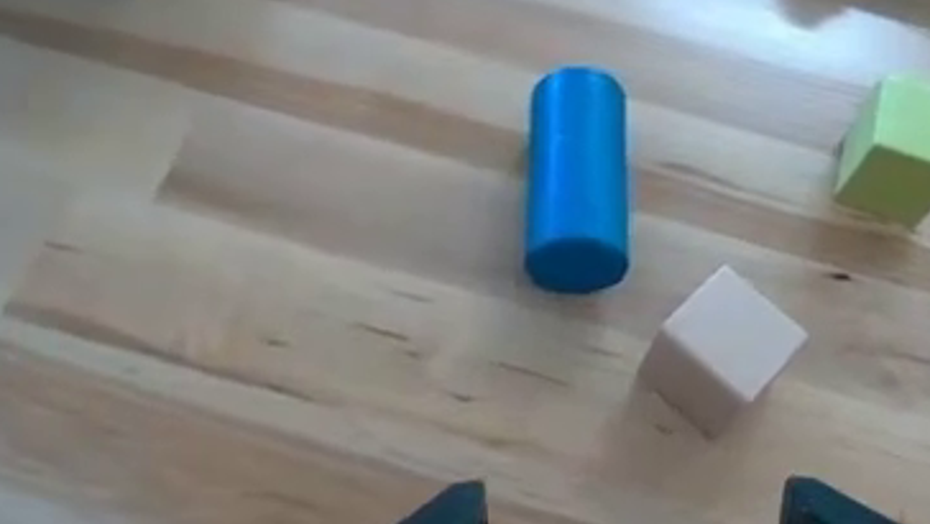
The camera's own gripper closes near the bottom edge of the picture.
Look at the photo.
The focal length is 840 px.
<question>What lateral offset separates the green cube at pixel (x=910, y=136) from the gripper's fingertips? Measure in centimeters. Reply in plain English.</question>
<answer>9.4 centimetres to the right to line up with the green cube at pixel (x=910, y=136).</answer>
<question>How far left or right, up or down, and forward or back must the fingertips move to reach the blue cylinder? Measure in centimeters. Reply in plain English.</question>
<answer>Roughly 0.7 centimetres to the left, 3.6 centimetres up and 15.6 centimetres forward.</answer>
<question>Compared with the jaws, is the plain wood cube at pixel (x=729, y=341) on the left or the right? Tell me briefly.</question>
<answer>I'm going with right.</answer>
